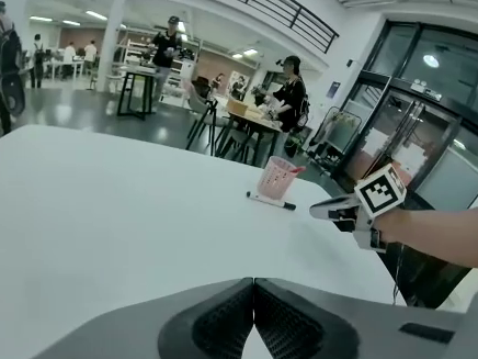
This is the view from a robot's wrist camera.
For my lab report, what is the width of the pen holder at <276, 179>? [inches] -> Approximately 3.0 in.
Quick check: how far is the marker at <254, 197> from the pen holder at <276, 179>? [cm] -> ~7.3 cm
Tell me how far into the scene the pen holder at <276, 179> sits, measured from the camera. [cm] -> About 42.6 cm from the camera.
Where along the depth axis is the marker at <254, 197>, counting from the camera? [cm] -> Maybe 42.9 cm.
